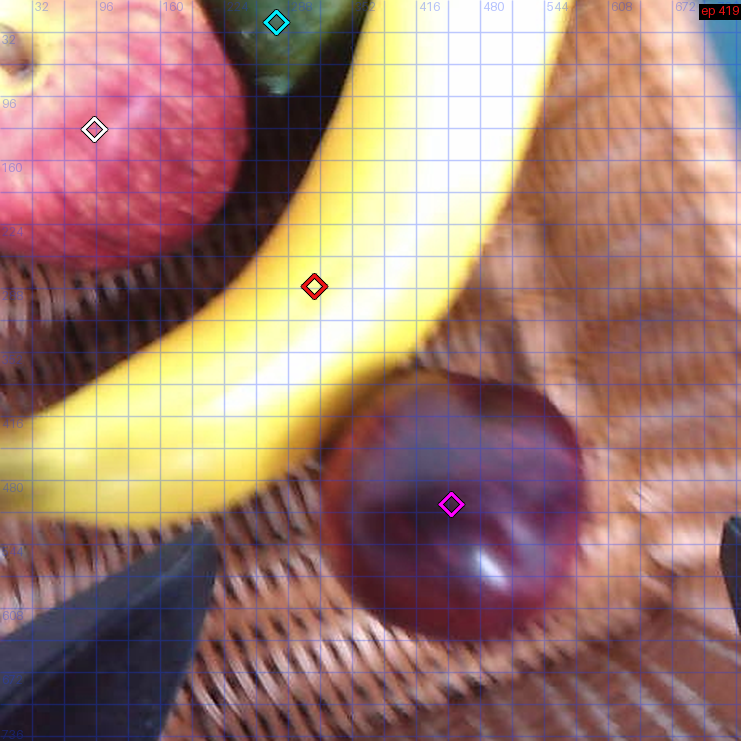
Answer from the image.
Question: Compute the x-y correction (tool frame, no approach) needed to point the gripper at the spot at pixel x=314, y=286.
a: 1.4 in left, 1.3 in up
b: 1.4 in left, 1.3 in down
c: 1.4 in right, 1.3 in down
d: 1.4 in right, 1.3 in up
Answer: a: 1.4 in left, 1.3 in up

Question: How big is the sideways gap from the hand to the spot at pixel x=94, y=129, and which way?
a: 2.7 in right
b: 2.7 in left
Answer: b: 2.7 in left

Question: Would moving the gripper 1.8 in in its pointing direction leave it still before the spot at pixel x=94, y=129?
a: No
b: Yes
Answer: a: No

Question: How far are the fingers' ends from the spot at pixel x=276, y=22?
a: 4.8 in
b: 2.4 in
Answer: a: 4.8 in

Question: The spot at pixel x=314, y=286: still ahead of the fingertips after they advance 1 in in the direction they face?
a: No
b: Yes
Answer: b: Yes

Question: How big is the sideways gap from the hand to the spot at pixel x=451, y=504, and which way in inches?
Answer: 0.2 in left

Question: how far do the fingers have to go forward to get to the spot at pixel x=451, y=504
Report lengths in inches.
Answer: 0.6 in

